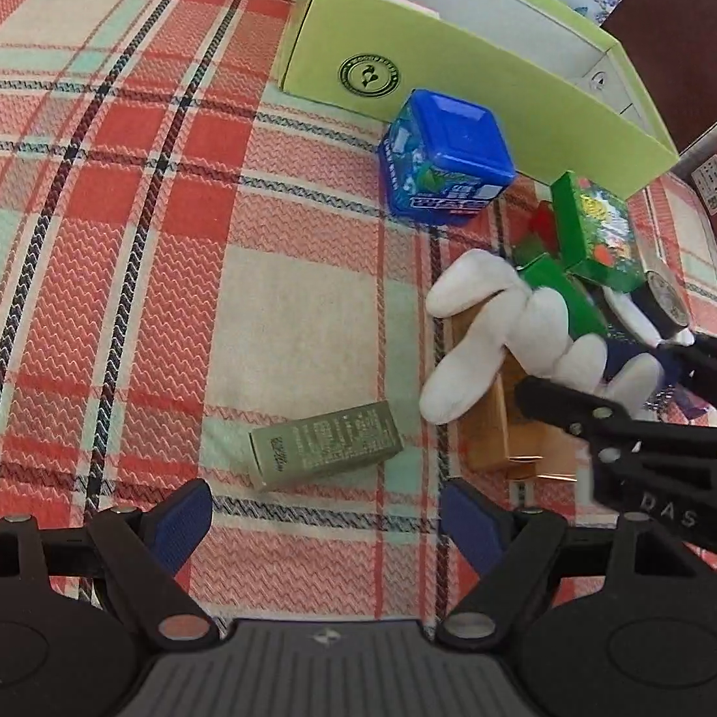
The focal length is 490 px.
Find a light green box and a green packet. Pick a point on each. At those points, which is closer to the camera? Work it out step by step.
Light green box: at (569, 102), depth ≈ 23.6 cm
Green packet: at (294, 452), depth ≈ 17.9 cm
Depths: 17.9 < 23.6
Closer to the camera: green packet
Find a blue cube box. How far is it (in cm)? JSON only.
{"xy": [446, 163], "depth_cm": 21.3}
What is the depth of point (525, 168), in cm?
30.5
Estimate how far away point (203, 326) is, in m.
0.206
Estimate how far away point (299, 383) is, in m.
0.213
